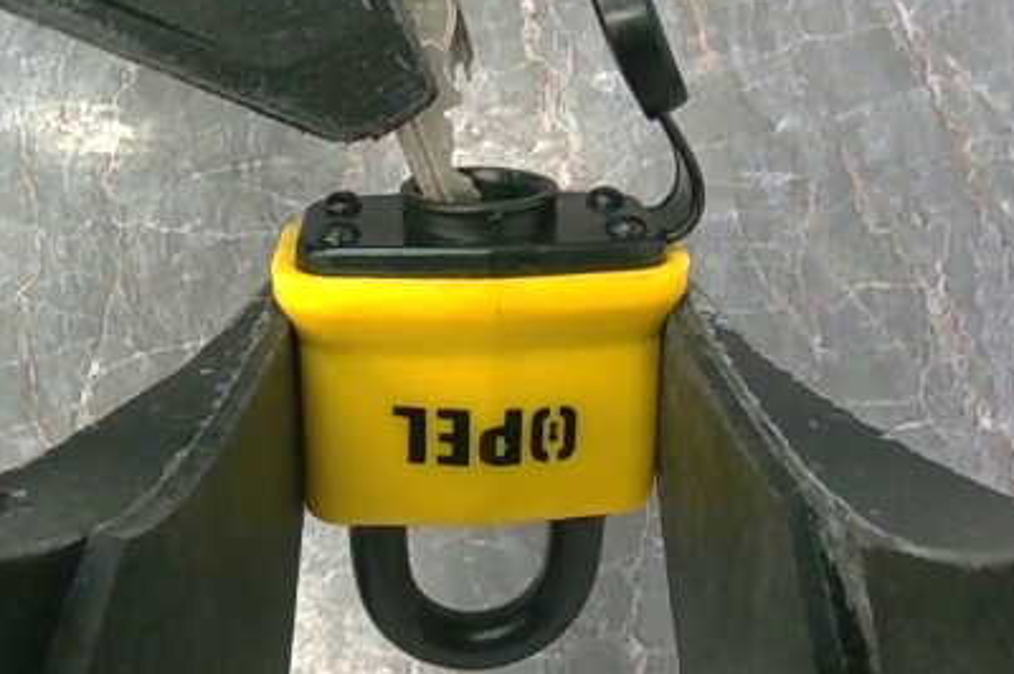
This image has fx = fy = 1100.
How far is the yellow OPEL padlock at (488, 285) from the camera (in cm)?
13.0
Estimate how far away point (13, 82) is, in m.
0.257
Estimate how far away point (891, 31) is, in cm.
25.6
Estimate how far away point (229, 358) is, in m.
0.111
